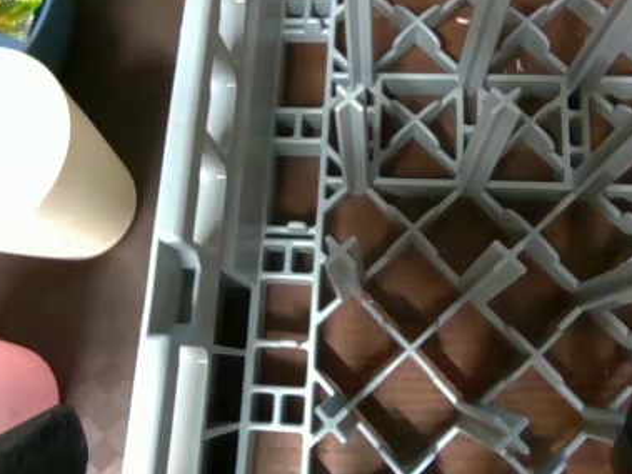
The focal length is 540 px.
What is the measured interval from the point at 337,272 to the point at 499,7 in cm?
11.7

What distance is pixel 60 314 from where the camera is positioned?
0.894ft

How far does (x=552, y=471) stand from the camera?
213 mm

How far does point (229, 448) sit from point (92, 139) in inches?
5.59

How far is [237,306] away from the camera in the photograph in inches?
9.74

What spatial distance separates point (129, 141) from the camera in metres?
0.290

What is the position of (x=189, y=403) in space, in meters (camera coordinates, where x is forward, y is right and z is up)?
(0.191, -0.044, -0.058)

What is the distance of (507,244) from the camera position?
25.2 centimetres

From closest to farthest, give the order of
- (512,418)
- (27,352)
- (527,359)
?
(512,418) → (527,359) → (27,352)

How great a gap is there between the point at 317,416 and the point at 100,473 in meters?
0.105

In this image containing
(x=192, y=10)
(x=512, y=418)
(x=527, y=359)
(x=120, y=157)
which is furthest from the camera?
(x=120, y=157)

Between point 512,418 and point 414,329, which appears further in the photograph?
point 414,329

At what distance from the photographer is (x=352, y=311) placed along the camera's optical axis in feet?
0.846

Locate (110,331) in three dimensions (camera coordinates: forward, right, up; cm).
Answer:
(26.7, -10.0, -4.6)

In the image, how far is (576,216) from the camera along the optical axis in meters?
0.251

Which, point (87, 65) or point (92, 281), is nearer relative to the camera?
point (92, 281)

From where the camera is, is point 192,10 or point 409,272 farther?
point 409,272

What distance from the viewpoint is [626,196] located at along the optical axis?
0.244 metres

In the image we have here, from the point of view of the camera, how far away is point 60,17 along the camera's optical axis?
269 mm

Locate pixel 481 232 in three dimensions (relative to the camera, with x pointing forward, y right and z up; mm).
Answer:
(256, 79, 2)

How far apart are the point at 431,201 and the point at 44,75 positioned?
0.559 ft

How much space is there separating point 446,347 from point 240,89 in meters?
0.147

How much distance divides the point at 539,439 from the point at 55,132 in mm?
235
